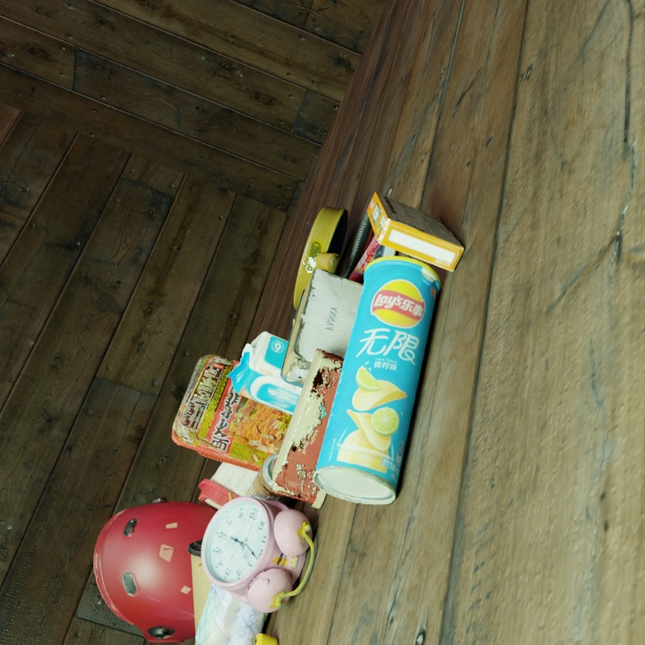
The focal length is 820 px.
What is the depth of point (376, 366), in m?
0.676
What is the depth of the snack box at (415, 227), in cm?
79.6
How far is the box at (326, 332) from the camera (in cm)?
106.8
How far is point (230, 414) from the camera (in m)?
1.168
